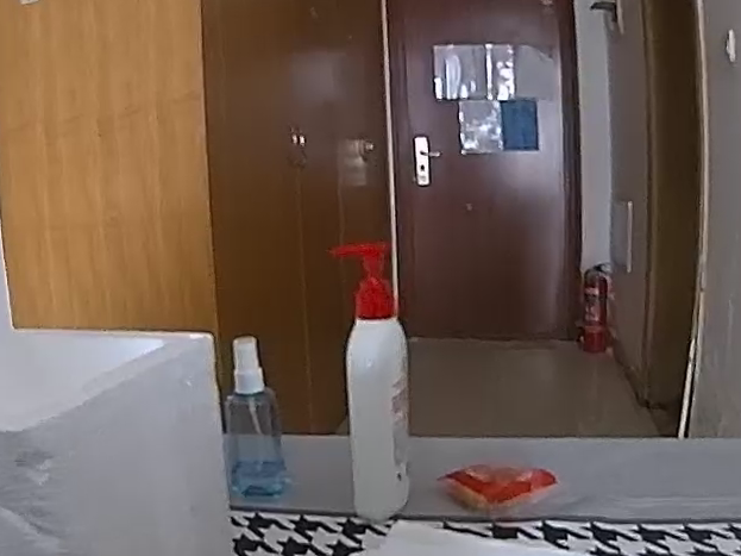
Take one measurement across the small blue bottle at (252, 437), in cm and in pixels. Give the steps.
Real size: about 13.1 cm
Edge pixels: (238, 337), (261, 497)
Size in pixels = sqrt((261 - 238)^2 + (497 - 337)^2) = 162 px
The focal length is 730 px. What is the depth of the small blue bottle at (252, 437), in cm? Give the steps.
Distance = focal length * real size / size in pixels = 730 * 13.1 / 162 = 59.0 cm
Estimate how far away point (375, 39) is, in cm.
346.6
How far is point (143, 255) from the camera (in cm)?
163.2
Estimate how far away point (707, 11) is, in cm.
173.3
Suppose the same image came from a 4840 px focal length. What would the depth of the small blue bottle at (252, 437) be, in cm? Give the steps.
Distance = focal length * real size / size in pixels = 4840 * 13.1 / 162 = 391.4 cm
